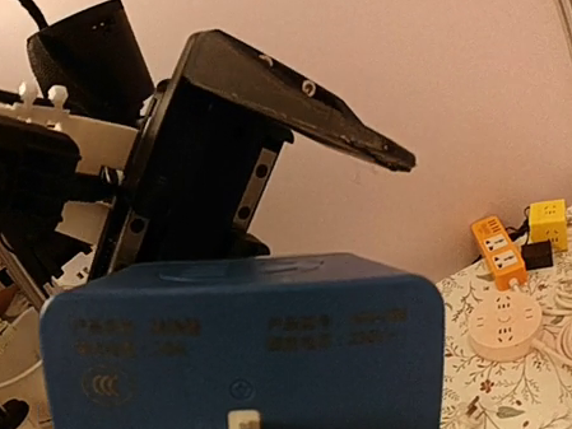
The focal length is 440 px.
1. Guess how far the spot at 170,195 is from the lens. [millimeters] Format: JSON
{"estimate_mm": 163}
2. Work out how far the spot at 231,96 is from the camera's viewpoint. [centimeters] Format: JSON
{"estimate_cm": 12.9}
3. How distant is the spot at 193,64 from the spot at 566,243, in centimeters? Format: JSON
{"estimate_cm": 63.6}
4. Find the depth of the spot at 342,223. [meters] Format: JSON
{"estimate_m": 0.680}
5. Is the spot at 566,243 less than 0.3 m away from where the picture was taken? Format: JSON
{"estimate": false}
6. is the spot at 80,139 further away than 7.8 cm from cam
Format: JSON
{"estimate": true}
